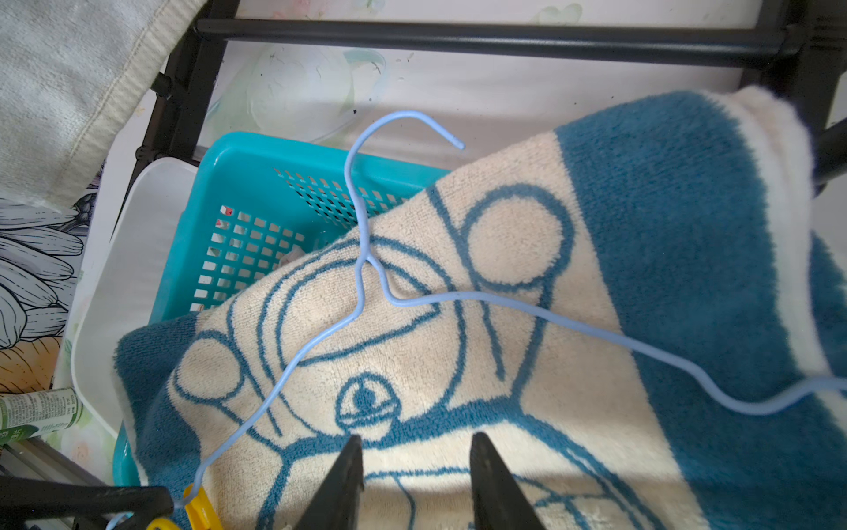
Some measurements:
Q1. Depth check: is the cream-and-blue towel at (636,221) closer to or farther from the camera than the basket at (269,201) is? Answer closer or farther.
A1. closer

Q2. The basket at (269,201) stays put; if you carried the cream-and-blue towel at (636,221) there, would you move it right or left across the image?
A2. left

